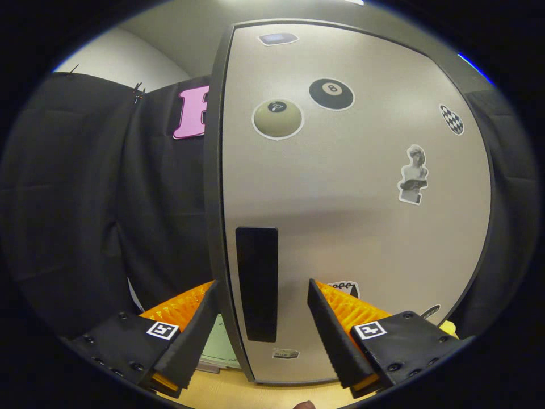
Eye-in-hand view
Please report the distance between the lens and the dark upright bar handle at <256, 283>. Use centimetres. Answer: approximately 16.2 centimetres
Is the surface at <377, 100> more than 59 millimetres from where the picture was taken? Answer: yes
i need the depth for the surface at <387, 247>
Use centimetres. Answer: approximately 14.6 centimetres
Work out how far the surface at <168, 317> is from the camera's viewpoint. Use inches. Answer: approximately 2.9 inches
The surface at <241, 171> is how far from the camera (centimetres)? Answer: approximately 15.6 centimetres
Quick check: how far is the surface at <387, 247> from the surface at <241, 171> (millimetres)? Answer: approximately 160 millimetres
